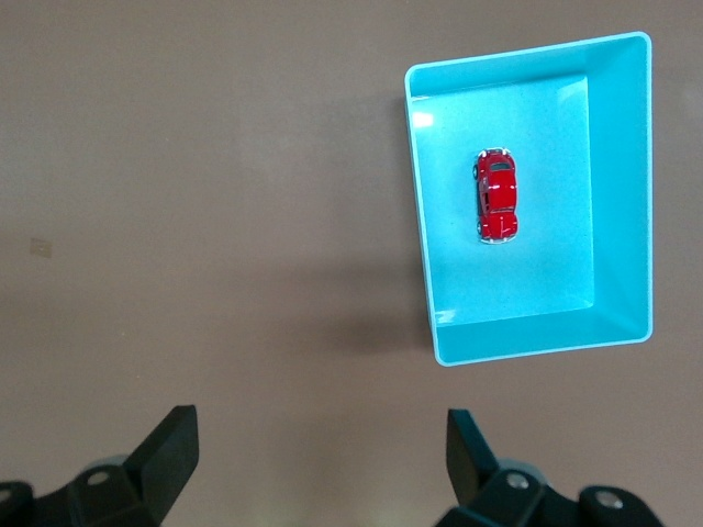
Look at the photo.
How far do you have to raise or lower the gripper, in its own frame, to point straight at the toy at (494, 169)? up by 5.2 inches
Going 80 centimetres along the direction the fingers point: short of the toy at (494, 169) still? no
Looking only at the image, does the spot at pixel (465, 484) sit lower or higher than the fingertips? lower
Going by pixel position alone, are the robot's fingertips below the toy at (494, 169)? yes
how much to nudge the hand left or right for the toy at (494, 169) right by 7.1 inches
